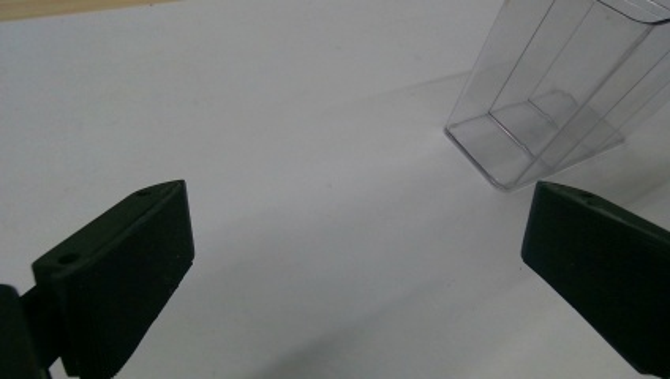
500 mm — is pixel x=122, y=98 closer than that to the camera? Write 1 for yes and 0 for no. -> 1
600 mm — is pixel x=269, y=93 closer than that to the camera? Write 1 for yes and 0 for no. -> 1
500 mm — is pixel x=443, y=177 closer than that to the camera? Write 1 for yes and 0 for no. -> 1
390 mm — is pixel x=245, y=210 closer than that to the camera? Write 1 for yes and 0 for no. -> 1
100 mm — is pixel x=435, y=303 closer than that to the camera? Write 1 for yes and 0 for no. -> 0
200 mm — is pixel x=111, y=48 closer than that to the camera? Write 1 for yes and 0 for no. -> 0
